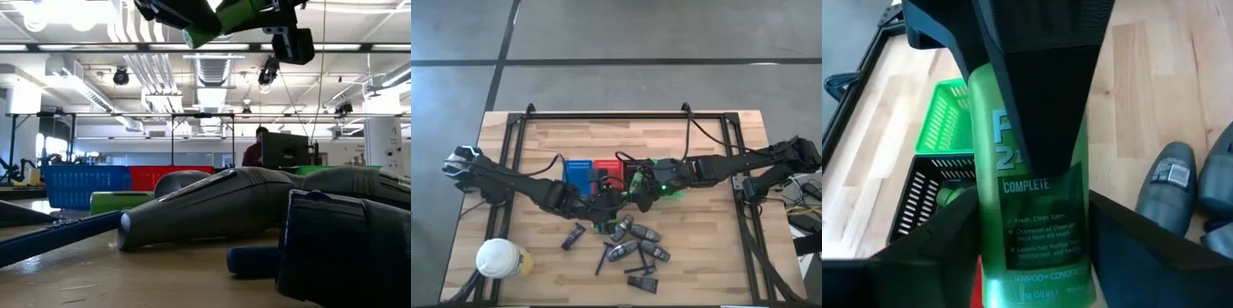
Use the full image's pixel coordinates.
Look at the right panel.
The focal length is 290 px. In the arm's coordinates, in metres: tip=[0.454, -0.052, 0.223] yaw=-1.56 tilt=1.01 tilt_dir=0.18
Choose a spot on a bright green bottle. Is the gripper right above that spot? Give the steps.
Bright green bottle: pixel (1031, 192)
Where the gripper would land: (1032, 200)
Gap right in the picture ≈ 0.005 m
Gap up in the picture ≈ -0.010 m (measured in the arm's xy plane; from this camera angle, the point appears above the landing spot)
Picture right, in the arm's axes = (cos(yaw), sin(yaw)) = (cos(-1.56), sin(-1.56)) = (0.011, -1.000)
Picture up, in the arm's axes = (-sin(yaw), cos(yaw)) = (1.000, 0.011)
Move = gap right * picture right + gap up * picture up = 0.005 * (0.011, -1.000) + (-0.010) * (1.000, 0.011) = (-0.010, -0.005) m
Target = tip + move = (0.454, -0.052) + (-0.010, -0.005) = (0.444, -0.057) m
Distance to move = sqrt((-0.010)^2 + (-0.005)^2) = 0.011 m
Lined up (within 0.02 m)? 0.011 < 0.02, so yes
